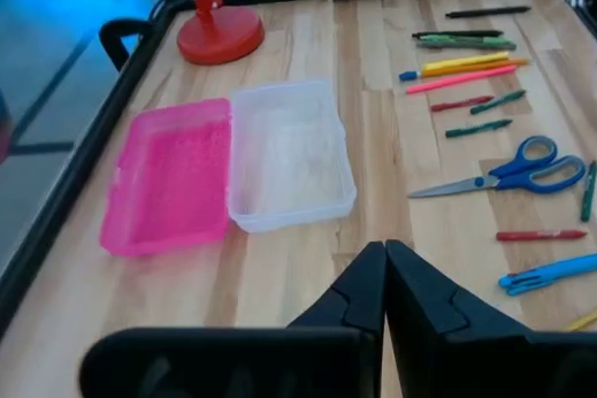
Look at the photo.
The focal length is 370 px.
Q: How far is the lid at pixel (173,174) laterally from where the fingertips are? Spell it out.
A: left: twenty-three centimetres
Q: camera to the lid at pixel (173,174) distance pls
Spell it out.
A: forty-six centimetres
